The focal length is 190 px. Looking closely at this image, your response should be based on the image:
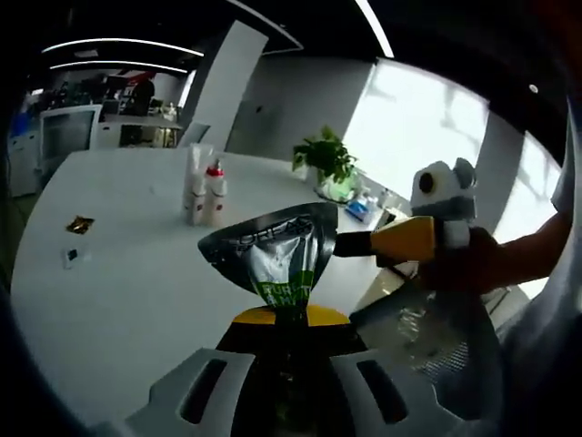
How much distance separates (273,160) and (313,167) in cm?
56.2

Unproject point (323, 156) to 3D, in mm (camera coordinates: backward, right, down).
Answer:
(-1088, 168, -364)

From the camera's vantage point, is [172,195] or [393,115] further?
[393,115]

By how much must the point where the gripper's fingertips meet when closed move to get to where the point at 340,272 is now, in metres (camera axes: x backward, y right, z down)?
(-0.338, 0.118, 0.086)

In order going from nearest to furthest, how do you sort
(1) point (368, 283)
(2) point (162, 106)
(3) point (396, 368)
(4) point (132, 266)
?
(3) point (396, 368)
(4) point (132, 266)
(1) point (368, 283)
(2) point (162, 106)

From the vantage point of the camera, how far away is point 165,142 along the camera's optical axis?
10.655 ft

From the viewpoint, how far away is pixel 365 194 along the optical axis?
1578mm

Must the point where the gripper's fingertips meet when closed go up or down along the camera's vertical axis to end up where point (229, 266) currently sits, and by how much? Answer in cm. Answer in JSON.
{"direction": "up", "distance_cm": 2.0}

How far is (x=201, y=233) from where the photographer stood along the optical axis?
398 mm

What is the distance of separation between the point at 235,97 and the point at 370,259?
3029mm

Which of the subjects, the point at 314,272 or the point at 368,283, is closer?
the point at 314,272

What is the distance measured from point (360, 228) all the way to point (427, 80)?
2557 mm

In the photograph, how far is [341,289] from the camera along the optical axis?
0.404 meters

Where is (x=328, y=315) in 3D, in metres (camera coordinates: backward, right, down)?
(-0.089, 0.017, 0.050)

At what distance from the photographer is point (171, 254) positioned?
1.003ft

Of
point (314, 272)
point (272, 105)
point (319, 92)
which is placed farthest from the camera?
point (272, 105)

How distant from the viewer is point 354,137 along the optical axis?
2.411 meters

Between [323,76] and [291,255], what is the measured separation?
323.2 centimetres

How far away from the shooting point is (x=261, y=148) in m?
3.176

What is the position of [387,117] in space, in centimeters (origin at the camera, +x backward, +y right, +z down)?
(-209.5, 123.4, -132.7)

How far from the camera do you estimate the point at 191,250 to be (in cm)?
33.9

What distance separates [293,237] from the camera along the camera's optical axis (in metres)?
0.120

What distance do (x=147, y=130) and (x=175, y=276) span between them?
4672 mm

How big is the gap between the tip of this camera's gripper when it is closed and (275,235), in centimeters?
4.1

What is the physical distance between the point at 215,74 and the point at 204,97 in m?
0.400

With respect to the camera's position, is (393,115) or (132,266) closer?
(132,266)

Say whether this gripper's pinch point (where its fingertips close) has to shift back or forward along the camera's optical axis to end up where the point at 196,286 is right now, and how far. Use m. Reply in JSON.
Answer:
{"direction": "forward", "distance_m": 0.150}
